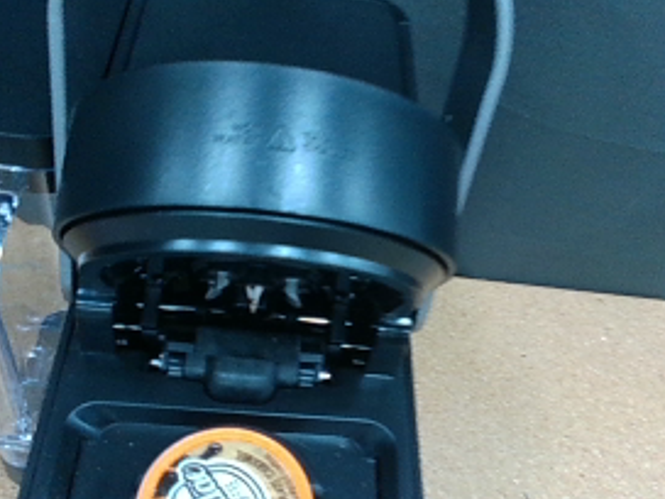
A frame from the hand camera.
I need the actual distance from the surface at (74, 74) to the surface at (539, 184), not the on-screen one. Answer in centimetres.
41.4 centimeters.
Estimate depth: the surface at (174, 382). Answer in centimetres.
24.2 centimeters.
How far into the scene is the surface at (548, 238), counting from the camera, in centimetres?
60.5 centimeters.
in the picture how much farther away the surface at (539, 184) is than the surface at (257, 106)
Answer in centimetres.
39.4 centimeters.
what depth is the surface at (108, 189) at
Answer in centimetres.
16.6 centimeters.
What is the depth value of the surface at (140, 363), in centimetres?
24.5 centimeters.
